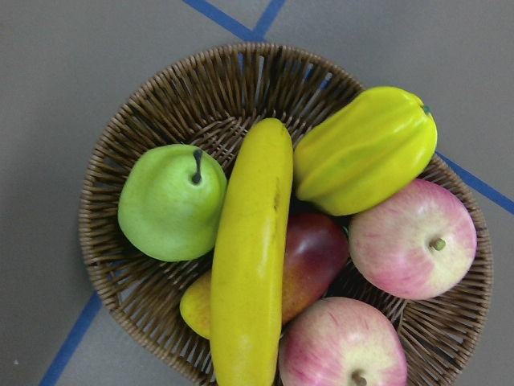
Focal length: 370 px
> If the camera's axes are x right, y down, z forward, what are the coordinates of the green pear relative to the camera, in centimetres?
(-4.8, 0.5, 20.1)
